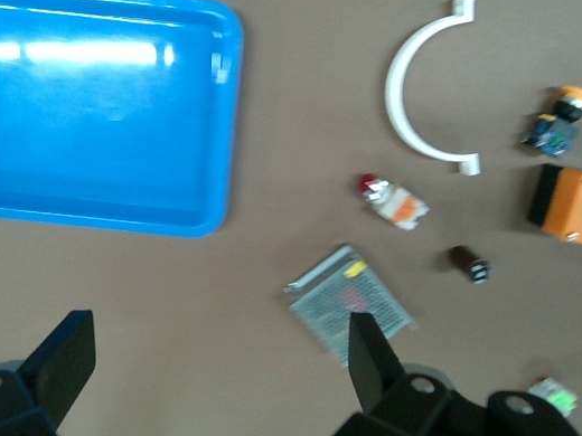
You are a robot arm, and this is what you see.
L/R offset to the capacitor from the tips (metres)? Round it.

right 0.27 m

